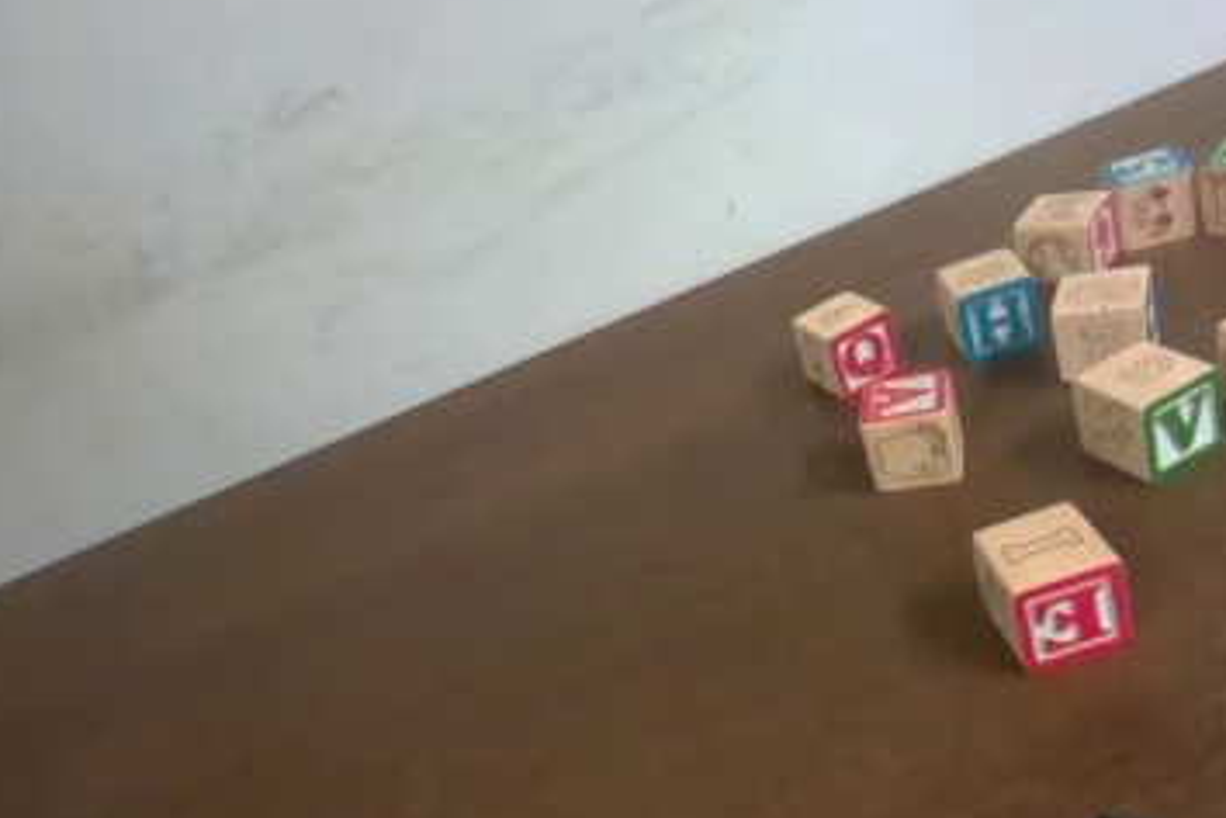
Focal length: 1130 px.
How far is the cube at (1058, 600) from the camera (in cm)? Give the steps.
True size ≈ 4.1 cm
Edge pixels: (1031, 513), (1076, 656)
Apparent size = √((1076 - 1031)² + (656 - 513)²) = 150 px
Distance from the camera = focal length × true size / apparent size = 1130 × 4.1 / 150 = 30.9 cm
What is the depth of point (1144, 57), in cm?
59.5
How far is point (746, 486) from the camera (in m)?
0.448
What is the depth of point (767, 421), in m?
0.482
